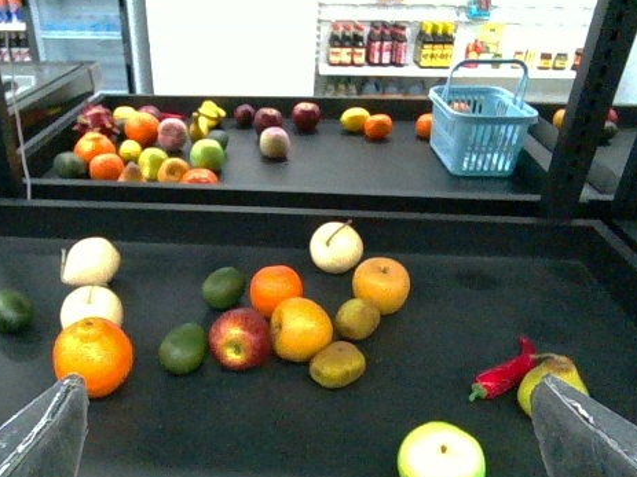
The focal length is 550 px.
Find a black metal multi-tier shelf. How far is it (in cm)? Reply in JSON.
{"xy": [447, 344], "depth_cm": 78.5}
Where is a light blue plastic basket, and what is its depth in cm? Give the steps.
Pixel: (482, 129)
Edge pixels: (433, 120), (537, 117)
Size in the image = √((537 - 433)² + (120 - 117)²) = 104 px
Physical size ≈ 26.4 cm
Depth = focal length · physical size / size in the image = 550 · 26.4 / 104 = 139.6 cm
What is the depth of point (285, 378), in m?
0.719
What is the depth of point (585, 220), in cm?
99.8
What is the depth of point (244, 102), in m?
1.851
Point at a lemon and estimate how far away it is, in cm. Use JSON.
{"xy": [352, 117], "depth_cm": 170.1}
